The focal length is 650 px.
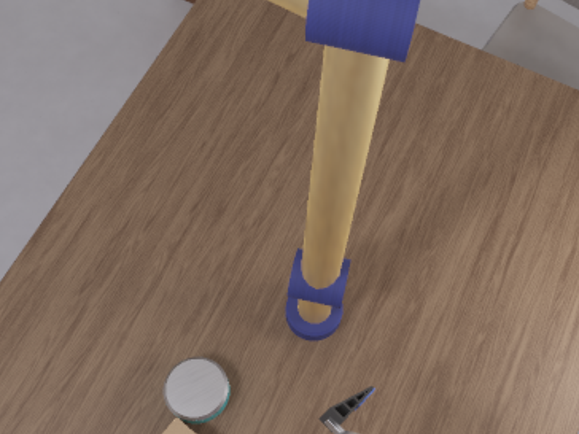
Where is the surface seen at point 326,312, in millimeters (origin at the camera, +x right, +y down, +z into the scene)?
(50, 128, 864)

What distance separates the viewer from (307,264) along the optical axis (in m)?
0.731

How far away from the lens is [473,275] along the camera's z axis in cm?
96.5

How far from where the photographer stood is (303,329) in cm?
89.2

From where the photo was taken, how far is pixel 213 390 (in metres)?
0.856

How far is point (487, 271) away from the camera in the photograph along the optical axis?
96.9 cm

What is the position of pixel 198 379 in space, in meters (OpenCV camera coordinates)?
(-0.121, 0.215, 0.862)

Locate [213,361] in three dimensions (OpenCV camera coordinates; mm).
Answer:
(-101, 195, 876)

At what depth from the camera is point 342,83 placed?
0.467 m

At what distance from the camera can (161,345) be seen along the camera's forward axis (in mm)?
917

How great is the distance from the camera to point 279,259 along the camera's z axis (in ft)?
3.193

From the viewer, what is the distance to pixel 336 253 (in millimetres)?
694
